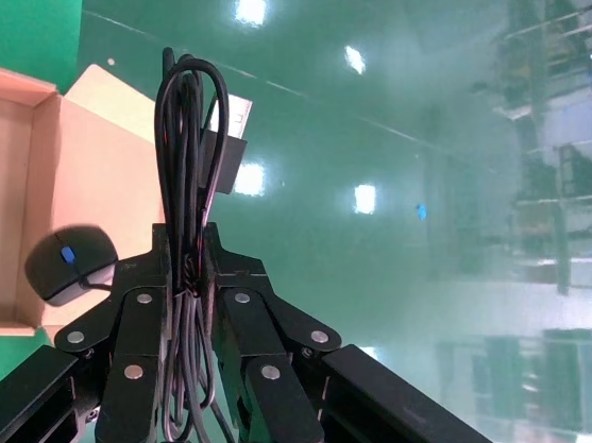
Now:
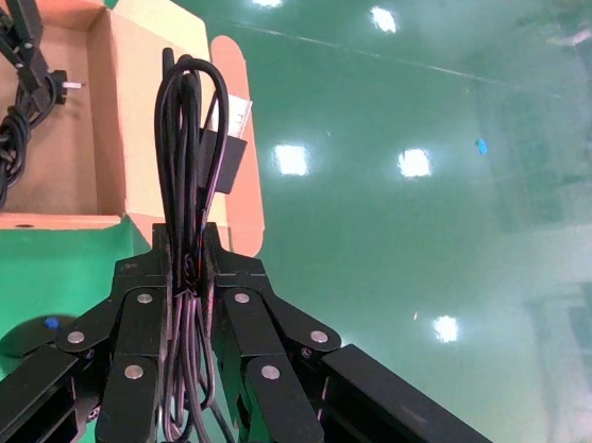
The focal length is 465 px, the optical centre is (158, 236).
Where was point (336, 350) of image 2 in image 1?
on the gripper
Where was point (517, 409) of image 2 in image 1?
out of view
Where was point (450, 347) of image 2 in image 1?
hidden
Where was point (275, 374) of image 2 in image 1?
on the gripper
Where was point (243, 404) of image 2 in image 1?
on the gripper
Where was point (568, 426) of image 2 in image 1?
out of view
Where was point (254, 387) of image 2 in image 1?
on the gripper
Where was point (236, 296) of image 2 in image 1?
on the gripper
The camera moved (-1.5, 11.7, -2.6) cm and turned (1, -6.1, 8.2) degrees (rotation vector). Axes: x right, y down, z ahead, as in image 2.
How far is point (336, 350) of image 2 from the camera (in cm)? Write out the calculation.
In image 1: it moves with the camera, so can't triangulate
Depth by eye: about 9.7 cm
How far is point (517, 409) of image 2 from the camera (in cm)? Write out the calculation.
In image 1: out of view, so can't triangulate
Depth by eye: about 81.2 cm
